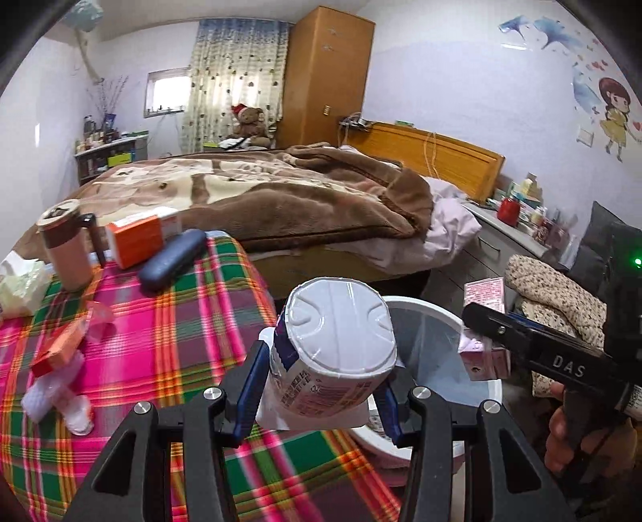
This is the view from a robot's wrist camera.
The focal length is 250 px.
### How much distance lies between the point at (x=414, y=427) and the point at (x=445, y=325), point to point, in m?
~0.32m

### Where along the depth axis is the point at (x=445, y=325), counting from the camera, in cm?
~34cm

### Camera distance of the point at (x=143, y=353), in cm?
~22cm

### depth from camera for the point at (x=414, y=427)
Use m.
~0.07m

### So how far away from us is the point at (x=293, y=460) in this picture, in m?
~0.16m

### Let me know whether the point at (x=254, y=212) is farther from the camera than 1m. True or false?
False

